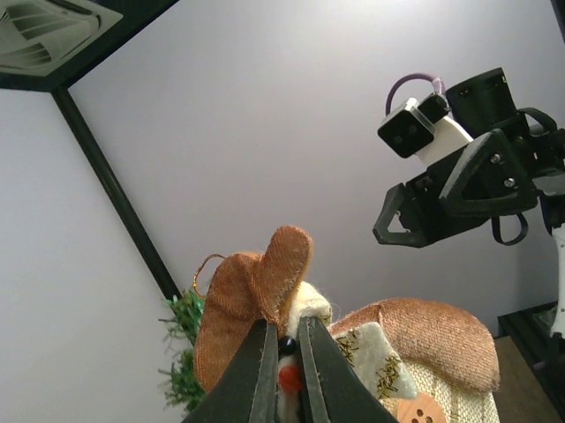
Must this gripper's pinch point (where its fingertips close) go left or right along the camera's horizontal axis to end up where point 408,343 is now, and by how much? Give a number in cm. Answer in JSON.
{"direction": "right", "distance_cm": 3.5}

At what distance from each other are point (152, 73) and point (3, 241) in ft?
1.54

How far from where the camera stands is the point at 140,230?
91.1cm

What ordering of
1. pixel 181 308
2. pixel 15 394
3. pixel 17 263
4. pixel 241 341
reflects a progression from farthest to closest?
1. pixel 17 263
2. pixel 15 394
3. pixel 181 308
4. pixel 241 341

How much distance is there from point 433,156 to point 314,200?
0.48 meters

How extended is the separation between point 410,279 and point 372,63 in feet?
1.58

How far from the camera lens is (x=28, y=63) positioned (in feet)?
8.31

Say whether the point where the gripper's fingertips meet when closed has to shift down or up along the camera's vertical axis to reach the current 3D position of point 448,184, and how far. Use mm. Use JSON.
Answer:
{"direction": "up", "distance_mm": 57}

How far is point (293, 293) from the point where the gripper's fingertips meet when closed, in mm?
17

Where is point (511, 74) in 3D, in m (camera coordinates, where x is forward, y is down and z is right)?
(0.649, -0.266, 0.428)

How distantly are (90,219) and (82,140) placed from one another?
0.21m

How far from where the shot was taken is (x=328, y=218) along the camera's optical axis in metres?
0.80

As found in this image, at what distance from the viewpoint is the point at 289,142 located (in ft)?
2.55

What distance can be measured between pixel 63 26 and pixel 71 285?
2.54 metres

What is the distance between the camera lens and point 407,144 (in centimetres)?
32.8

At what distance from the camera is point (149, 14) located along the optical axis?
268.2cm

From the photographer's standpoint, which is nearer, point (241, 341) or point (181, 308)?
point (241, 341)

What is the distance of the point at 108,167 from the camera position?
2.927 ft

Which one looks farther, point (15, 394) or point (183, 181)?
point (183, 181)

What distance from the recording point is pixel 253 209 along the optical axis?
2.755 feet

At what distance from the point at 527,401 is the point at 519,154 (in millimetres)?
454

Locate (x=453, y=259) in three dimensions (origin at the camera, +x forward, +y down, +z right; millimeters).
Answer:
(761, 100, 370)

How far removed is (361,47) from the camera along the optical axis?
2.273 feet

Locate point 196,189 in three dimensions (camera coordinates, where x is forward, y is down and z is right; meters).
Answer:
(0.861, -0.061, -0.223)

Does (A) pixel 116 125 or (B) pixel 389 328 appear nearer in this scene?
(B) pixel 389 328

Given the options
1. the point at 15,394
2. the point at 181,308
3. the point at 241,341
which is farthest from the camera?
the point at 15,394

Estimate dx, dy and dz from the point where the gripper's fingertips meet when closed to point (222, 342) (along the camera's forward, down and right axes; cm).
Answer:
(0.0, 0.1, -1.8)
